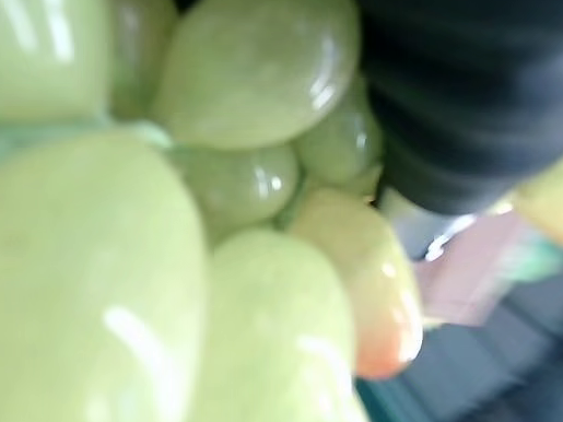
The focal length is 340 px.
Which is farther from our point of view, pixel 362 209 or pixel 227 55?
pixel 362 209

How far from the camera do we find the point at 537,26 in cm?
4.9

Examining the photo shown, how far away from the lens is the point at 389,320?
0.079 m

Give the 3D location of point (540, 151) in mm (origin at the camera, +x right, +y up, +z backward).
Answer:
(51, 12, -67)

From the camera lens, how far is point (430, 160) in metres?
0.074

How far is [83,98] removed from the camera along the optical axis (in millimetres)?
53

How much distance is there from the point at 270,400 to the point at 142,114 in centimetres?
5.7

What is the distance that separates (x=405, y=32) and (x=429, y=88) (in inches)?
0.42

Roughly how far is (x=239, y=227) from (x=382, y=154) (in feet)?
0.127

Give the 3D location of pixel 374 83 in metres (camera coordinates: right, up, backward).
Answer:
(0.020, 0.027, -0.072)

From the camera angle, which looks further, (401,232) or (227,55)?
(401,232)

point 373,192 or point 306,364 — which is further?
point 373,192

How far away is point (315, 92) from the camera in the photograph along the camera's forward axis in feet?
0.204

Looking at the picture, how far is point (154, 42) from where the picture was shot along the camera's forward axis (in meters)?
0.062

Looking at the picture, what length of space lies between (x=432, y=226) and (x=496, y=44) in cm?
4.8

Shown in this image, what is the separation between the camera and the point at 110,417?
0.140 ft

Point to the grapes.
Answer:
[98,267]

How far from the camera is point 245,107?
2.43 inches
